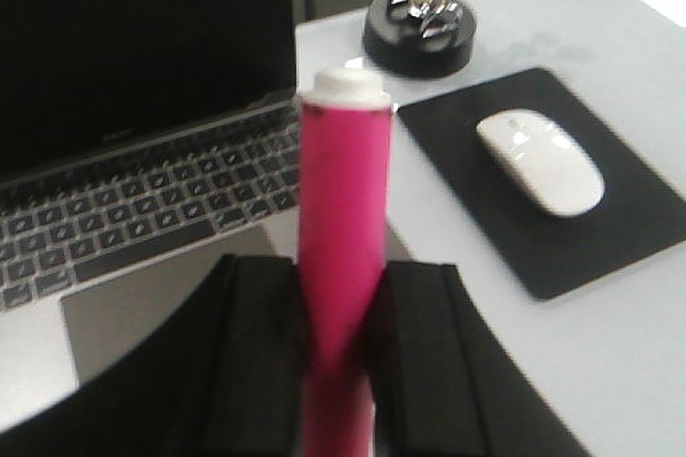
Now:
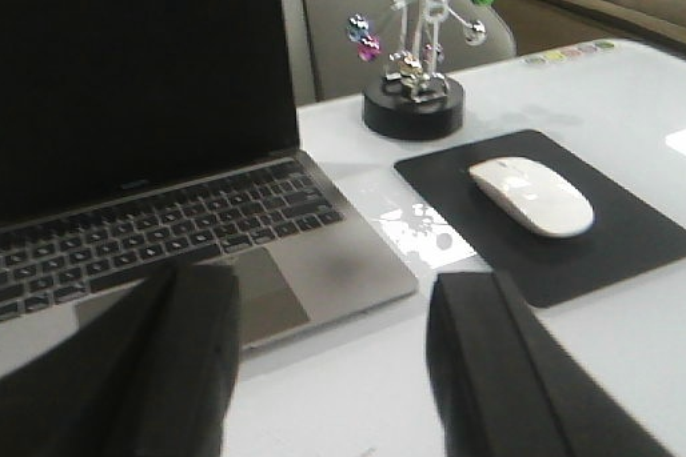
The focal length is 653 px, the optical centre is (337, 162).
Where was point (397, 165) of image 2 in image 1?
[399, 113]
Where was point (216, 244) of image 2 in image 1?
[209, 220]
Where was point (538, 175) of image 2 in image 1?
[548, 137]
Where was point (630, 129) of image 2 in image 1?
[643, 70]
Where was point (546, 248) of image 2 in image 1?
[552, 226]
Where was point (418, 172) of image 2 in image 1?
[423, 125]
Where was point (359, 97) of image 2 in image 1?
[359, 16]
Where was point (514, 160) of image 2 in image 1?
[524, 116]
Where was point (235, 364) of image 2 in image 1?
on the gripper
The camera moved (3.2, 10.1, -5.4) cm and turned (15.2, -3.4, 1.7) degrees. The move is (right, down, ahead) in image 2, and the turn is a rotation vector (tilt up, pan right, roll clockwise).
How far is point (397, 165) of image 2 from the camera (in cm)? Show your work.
In image 1: (399, 113)
Lens distortion: small
Corrected for the turn = (399, 113) rotated by (-15.2, 3.4, -1.7) degrees = (441, 286)
Disparity in y = 286 - 165 = 121 px
Pixels from centre = 286 - 162 = 124 px
Depth = (focal length * move down - pixels from centre * move ahead) / disparity = (653 * 10.1 - 124 * (-5.4)) / 121 = (6595.3 - (-669.6)) / 121 = 7264.9 / 121 = 60.0 cm
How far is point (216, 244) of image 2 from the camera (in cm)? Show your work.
In image 1: (209, 220)
Lens distortion: small
Corrected for the turn = (209, 220) rotated by (-15.2, 3.4, -1.7) degrees = (247, 405)
Disparity in y = 405 - 244 = 161 px
Pixels from centre = 405 - 162 = 243 px
Depth = (focal length * move down - pixels from centre * move ahead) / disparity = (653 * 10.1 - 243 * (-5.4)) / 161 = (6595.3 - (-1312.2)) / 161 = 7907.5 / 161 = 49.1 cm
